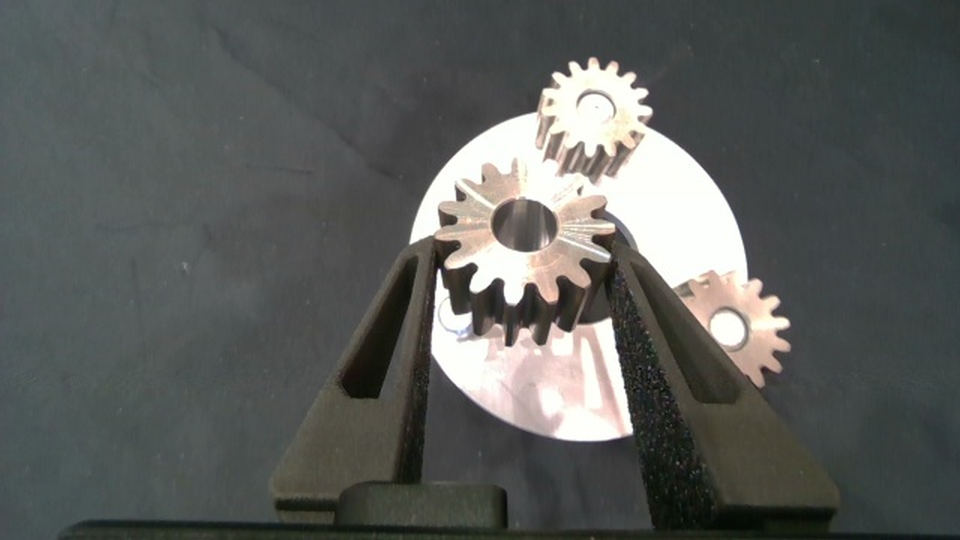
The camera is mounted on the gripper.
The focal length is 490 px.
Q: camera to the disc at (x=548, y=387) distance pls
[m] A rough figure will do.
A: 0.19 metres
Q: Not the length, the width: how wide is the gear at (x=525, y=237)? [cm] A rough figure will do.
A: 4 centimetres
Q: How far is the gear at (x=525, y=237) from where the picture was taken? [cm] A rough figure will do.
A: 12 centimetres
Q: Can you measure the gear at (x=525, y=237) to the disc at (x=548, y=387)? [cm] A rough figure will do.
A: 9 centimetres
